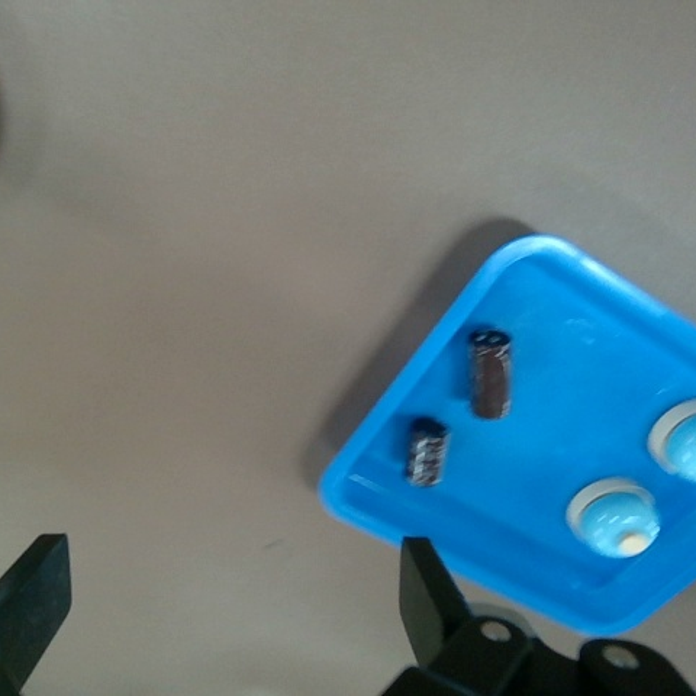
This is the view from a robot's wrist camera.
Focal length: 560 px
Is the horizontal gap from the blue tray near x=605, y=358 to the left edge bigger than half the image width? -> yes
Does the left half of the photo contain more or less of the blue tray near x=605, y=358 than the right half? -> less
